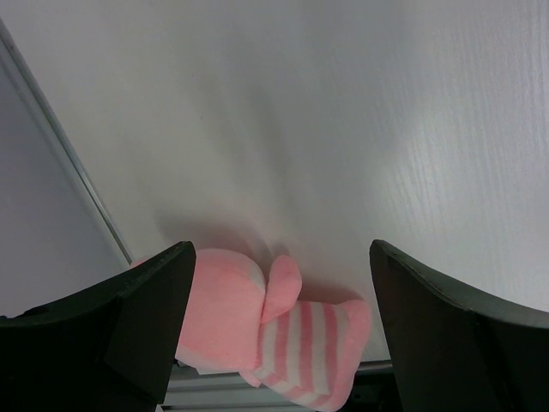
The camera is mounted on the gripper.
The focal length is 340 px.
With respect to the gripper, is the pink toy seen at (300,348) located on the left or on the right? Right.
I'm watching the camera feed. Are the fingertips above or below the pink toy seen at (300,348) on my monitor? Above.
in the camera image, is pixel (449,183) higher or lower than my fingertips Higher.
